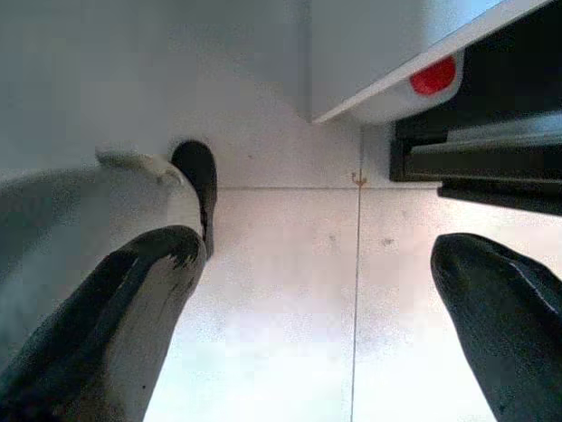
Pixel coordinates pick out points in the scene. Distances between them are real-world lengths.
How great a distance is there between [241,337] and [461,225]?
0.431 metres

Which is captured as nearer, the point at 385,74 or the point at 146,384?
the point at 146,384

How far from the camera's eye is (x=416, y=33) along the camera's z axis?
211 millimetres

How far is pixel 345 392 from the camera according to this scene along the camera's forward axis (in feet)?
2.147

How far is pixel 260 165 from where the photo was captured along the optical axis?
594 millimetres

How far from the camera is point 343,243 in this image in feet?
2.042

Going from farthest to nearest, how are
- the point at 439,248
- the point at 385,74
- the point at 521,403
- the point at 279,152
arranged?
the point at 279,152, the point at 385,74, the point at 439,248, the point at 521,403

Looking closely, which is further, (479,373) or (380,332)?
(380,332)

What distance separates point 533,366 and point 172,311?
0.074m

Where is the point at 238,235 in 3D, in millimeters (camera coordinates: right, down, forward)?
(-72, 42, 615)

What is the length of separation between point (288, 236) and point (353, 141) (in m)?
0.191

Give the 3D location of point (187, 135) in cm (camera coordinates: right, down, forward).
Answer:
(-15.0, -12.1, 58.3)

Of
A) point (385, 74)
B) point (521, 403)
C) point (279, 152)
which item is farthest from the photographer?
point (279, 152)

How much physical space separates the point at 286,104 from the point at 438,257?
20.15 inches

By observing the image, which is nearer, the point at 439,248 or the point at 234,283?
the point at 439,248

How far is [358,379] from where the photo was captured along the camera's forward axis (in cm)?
65.3

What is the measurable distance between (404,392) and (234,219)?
1.450ft

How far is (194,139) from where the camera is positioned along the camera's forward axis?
0.585 meters

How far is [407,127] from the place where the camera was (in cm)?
53.3

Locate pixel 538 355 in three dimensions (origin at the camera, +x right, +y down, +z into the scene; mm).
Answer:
(46, 26, 64)

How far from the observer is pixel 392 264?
63.3cm

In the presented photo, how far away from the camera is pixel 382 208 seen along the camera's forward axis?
61.8 cm

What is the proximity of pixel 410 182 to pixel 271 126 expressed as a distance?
24.6 centimetres
